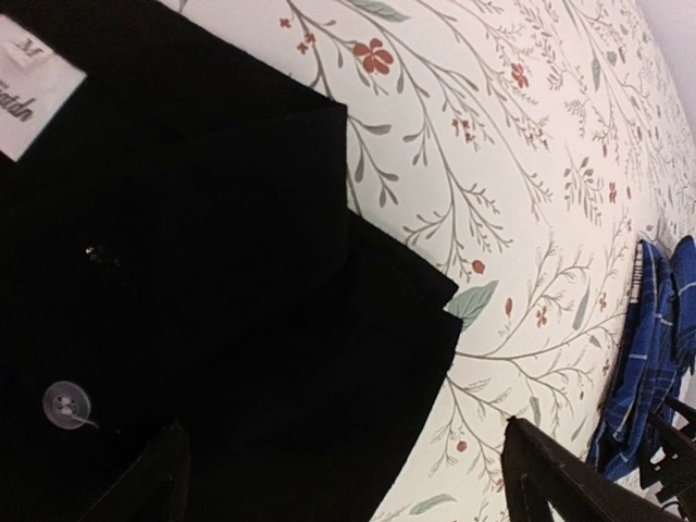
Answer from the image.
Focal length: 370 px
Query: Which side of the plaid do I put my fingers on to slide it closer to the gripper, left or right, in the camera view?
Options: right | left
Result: right
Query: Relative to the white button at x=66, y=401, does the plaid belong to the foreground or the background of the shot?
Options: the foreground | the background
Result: the background
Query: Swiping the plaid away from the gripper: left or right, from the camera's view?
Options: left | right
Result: right
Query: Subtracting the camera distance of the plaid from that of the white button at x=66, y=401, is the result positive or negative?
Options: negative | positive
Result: negative
